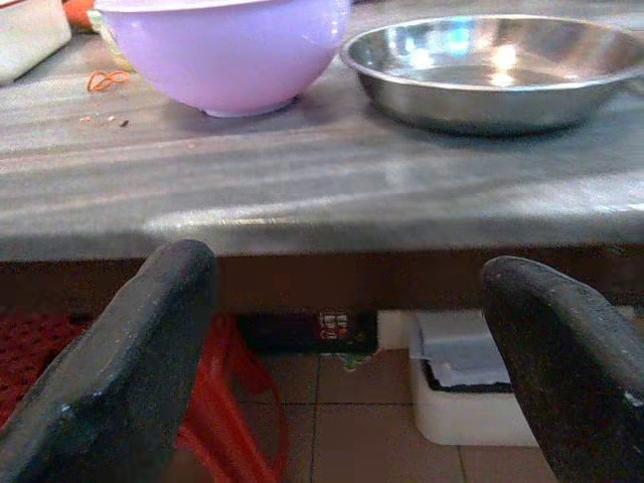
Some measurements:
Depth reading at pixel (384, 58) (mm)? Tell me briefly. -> Relative to the camera, pixel (384, 58) sits at a depth of 261 mm.
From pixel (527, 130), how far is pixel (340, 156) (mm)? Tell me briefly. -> The direct distance between pixel (527, 130) and pixel (340, 156) works out to 90 mm.
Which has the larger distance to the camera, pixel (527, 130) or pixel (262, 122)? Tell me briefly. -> Given pixel (527, 130) and pixel (262, 122), the farther one from the lens is pixel (262, 122).
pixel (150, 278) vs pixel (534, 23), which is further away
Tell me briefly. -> Of pixel (150, 278) and pixel (534, 23), the one sitting further away is pixel (534, 23).
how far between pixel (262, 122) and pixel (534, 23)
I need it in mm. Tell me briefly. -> Straight-line distance, pixel (262, 122) to pixel (534, 23): 180 mm.
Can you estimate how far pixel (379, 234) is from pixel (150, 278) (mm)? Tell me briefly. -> Pixel (150, 278) and pixel (379, 234) are 102 mm apart.
